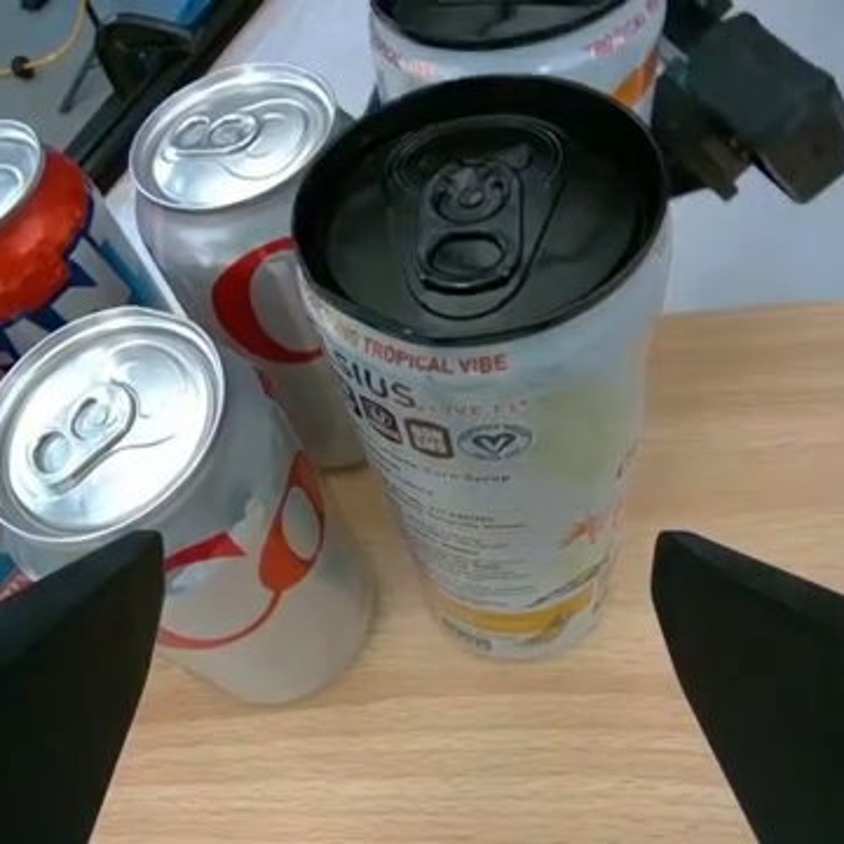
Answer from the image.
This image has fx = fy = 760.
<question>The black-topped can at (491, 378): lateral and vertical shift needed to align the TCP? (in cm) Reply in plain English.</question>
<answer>Centering the claw on the black-topped can at (491, 378) means moving it 1.1 centimeters right and 2.7 centimeters up.</answer>
